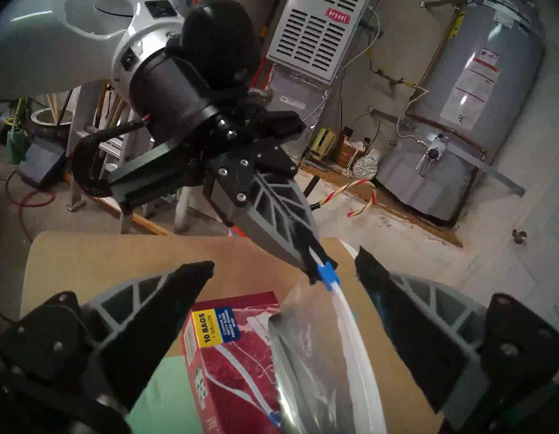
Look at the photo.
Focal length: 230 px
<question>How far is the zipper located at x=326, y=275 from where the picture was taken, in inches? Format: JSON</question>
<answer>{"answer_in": 5.1}</answer>
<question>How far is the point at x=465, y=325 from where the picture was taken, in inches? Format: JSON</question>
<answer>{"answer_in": 2.3}</answer>
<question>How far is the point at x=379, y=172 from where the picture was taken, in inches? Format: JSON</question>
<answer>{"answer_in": 58.5}</answer>
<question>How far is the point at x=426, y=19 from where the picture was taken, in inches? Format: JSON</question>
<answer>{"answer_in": 51.0}</answer>
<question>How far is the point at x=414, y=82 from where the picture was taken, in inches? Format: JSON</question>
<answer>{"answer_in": 58.1}</answer>
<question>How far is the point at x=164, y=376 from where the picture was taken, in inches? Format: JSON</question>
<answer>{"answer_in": 7.1}</answer>
